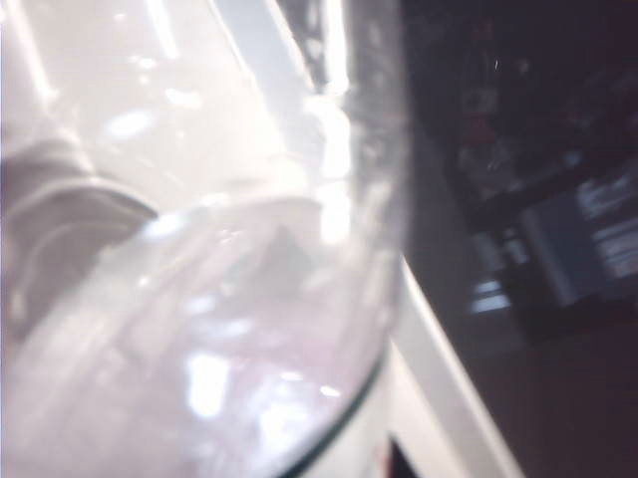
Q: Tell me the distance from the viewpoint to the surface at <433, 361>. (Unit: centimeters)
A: 47 centimeters.
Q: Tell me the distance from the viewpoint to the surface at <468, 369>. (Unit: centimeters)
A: 48 centimeters.
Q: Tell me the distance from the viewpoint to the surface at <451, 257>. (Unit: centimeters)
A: 44 centimeters.
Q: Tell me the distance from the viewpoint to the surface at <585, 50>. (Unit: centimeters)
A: 35 centimeters.
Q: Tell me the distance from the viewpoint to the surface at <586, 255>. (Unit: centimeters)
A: 40 centimeters.
